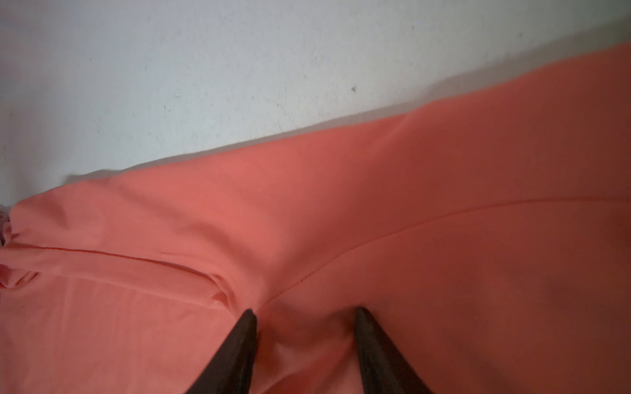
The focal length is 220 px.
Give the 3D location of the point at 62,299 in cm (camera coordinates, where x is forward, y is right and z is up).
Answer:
(20.0, -21.9, -8.8)

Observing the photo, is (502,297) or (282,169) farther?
(282,169)

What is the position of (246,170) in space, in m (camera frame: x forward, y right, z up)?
(0.114, -0.029, 0.012)

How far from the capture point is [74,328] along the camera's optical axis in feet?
0.623

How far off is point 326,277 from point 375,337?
0.092 feet

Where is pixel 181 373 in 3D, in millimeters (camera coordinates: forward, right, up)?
(133, -73, -100)

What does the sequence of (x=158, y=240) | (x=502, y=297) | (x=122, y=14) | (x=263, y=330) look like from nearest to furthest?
(x=502, y=297) < (x=263, y=330) < (x=158, y=240) < (x=122, y=14)

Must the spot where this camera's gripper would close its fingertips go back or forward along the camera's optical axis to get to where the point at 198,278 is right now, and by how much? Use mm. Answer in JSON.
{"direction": "forward", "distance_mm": 34}

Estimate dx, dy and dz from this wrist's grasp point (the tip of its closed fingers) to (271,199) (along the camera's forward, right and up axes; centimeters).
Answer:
(1.3, -1.4, 4.9)

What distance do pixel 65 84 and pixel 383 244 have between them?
0.316m

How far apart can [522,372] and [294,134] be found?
11.8 centimetres

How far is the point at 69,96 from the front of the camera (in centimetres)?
21.0

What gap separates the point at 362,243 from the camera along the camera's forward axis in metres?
0.091

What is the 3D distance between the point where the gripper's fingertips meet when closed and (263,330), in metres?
0.022

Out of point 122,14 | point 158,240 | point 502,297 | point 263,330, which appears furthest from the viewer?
point 122,14

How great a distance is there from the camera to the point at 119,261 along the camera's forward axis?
0.158 m

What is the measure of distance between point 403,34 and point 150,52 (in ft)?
0.556

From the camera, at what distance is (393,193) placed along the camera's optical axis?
0.086 metres

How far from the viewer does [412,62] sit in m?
0.089

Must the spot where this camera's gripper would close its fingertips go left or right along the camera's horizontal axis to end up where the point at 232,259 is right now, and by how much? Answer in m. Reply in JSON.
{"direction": "left", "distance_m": 0.036}

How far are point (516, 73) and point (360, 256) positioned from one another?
0.081m

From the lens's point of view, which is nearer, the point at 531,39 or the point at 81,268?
the point at 531,39

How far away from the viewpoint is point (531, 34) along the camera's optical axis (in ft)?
0.244

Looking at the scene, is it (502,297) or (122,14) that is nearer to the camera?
(502,297)

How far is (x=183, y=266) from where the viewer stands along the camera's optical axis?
0.445 feet

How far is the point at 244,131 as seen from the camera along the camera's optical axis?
0.403ft

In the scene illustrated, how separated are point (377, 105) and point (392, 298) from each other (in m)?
0.074
